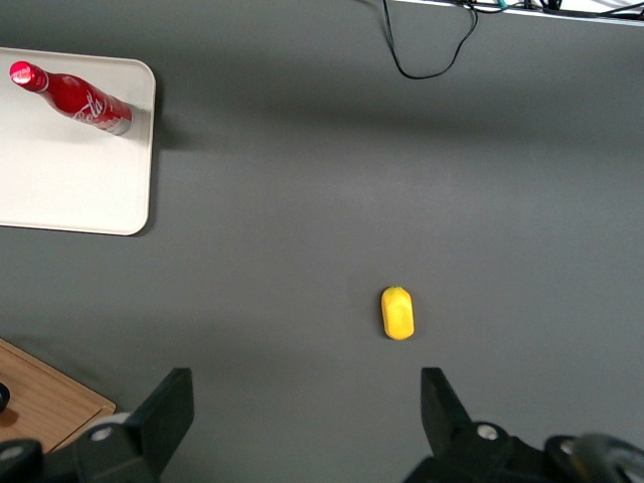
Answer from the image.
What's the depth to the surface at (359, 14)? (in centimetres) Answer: approximately 59.3 cm
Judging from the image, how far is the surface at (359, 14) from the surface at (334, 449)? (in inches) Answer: approximately 27.3 in
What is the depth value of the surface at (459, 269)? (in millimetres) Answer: approximately 618 mm
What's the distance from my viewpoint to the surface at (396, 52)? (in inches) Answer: approximately 23.5 in
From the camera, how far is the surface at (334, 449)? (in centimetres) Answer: approximately 63.1 cm
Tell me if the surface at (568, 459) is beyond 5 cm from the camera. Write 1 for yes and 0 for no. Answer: 1
